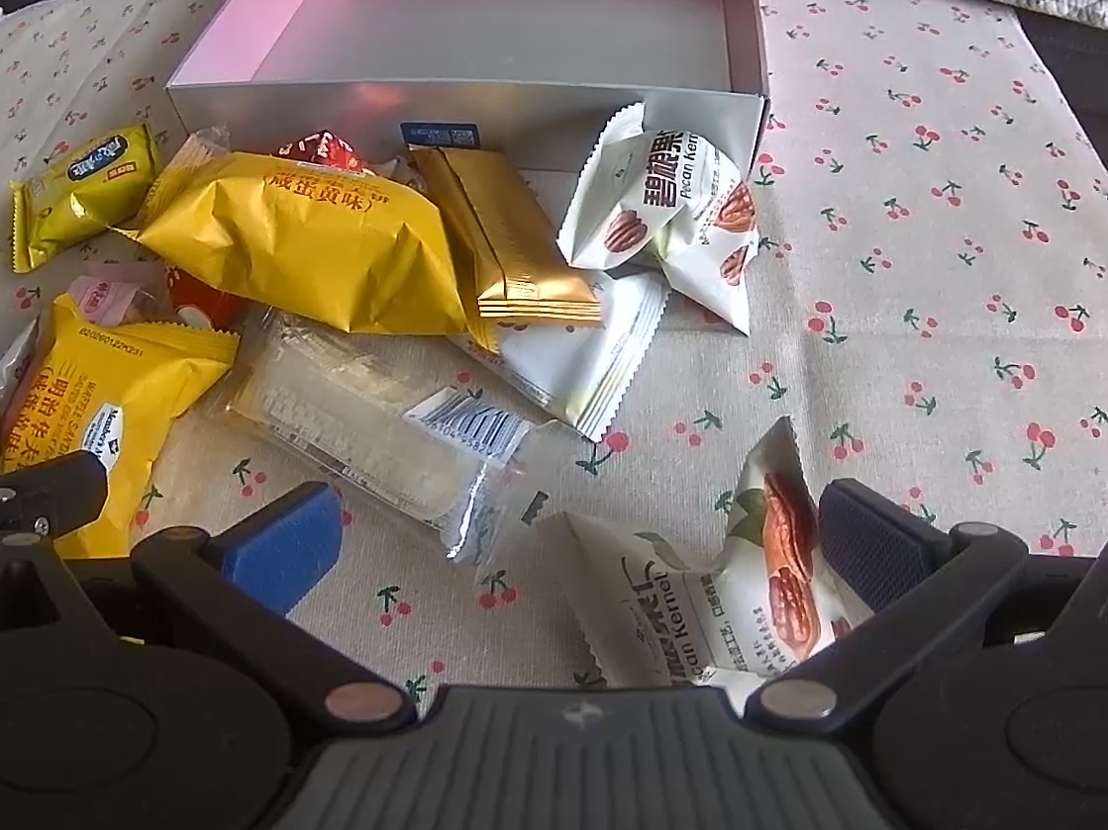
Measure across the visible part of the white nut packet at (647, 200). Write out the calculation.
Real span ≈ 6.4 cm
Endpoints: (581, 175), (758, 243)
Span in pixels = √((758 − 581)² + (243 − 175)²) = 190 px
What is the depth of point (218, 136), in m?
0.28
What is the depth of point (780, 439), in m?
0.17
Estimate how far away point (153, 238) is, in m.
0.18
